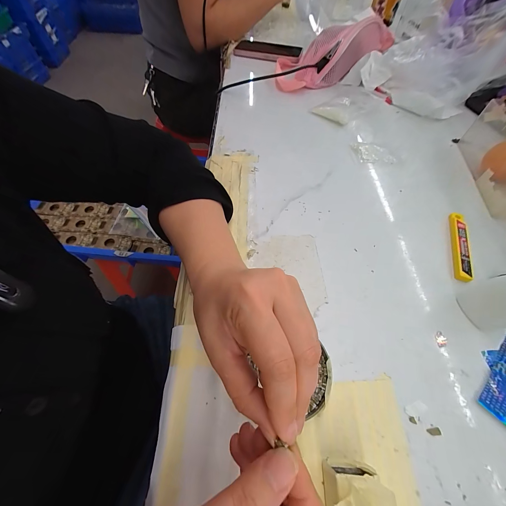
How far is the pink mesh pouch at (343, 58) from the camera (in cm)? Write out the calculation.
Opposite edges: (279, 90), (383, 22)
True size ≈ 26.1 cm
Size in the image = √((383 - 279)² + (90 - 22)²) = 124 px
Focal length ≈ 230 px
Depth = focal length · true size / size in the image = 230 · 26.1 / 124 = 48.4 cm
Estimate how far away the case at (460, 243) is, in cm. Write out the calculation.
Opposite edges: (456, 213), (464, 282)
True size ≈ 8.6 cm
Size in the image = √((464 - 456)² + (282 - 213)²) = 69 px
Depth = focal length · true size / size in the image = 230 · 8.6 / 69 = 28.7 cm
